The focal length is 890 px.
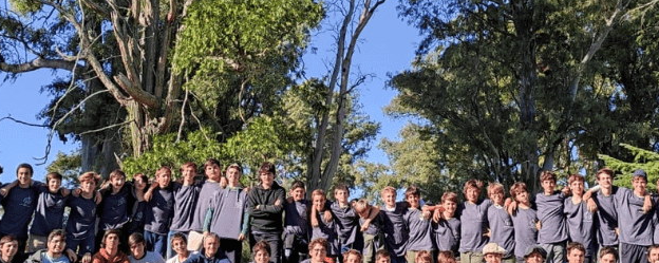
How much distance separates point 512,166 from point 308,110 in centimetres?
695

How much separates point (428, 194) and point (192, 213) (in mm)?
18082

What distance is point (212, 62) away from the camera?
65.5 ft

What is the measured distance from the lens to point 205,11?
1966 centimetres

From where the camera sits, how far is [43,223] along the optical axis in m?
11.2

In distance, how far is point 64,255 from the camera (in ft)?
33.3

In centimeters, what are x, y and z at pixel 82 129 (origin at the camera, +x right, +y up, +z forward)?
(-704, 7, 2606)

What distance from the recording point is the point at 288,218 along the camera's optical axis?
1122 cm

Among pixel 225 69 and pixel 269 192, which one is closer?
pixel 269 192

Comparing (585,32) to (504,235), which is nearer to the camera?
(504,235)

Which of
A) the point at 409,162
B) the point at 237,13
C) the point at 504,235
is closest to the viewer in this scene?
the point at 504,235

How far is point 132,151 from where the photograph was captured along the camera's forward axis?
2325 cm

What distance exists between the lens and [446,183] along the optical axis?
31.0 metres

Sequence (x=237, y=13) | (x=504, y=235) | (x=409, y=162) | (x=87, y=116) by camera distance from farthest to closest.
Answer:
1. (x=409, y=162)
2. (x=87, y=116)
3. (x=237, y=13)
4. (x=504, y=235)

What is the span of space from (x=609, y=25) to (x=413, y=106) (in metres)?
6.90

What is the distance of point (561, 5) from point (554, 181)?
16.9 m

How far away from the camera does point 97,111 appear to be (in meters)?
26.3

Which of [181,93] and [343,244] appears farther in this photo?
[181,93]

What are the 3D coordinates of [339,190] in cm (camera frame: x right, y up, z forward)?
(13, -75, 1124)

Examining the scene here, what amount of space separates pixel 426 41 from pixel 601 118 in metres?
6.55

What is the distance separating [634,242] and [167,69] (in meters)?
15.7

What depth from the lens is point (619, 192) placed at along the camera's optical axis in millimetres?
10402

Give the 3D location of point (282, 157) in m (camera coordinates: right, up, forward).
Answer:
(-1.12, -0.63, 21.48)
